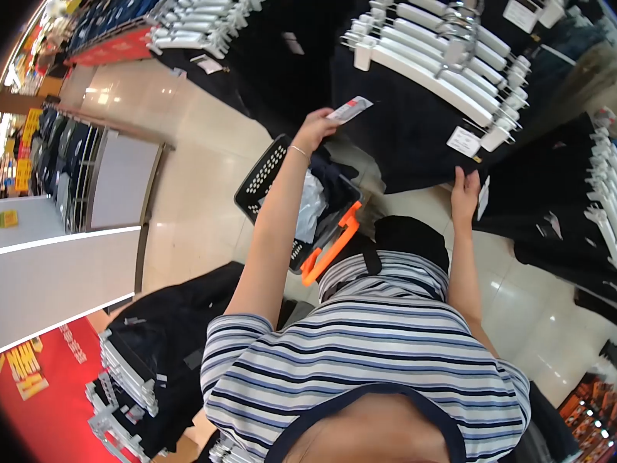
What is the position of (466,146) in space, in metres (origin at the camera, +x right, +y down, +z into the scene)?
(0.252, -0.138, 0.303)

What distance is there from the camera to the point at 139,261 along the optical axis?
1899 mm

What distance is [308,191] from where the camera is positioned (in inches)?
44.31

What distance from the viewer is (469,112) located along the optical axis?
0.247 meters

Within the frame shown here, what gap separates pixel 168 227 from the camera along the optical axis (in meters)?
1.844

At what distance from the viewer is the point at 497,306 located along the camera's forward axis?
1363mm

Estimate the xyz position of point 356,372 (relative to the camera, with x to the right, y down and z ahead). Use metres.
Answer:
(0.043, 0.133, 0.192)

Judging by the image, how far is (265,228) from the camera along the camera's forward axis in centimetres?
38.8

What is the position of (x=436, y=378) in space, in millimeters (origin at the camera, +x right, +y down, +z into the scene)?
(120, 142, 170)

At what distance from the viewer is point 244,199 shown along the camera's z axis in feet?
3.440

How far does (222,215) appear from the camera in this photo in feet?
5.809

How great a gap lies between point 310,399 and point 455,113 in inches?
15.69

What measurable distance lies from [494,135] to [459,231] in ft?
0.670

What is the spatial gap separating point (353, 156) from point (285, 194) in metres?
1.084

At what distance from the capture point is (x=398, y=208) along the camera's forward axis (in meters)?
1.322
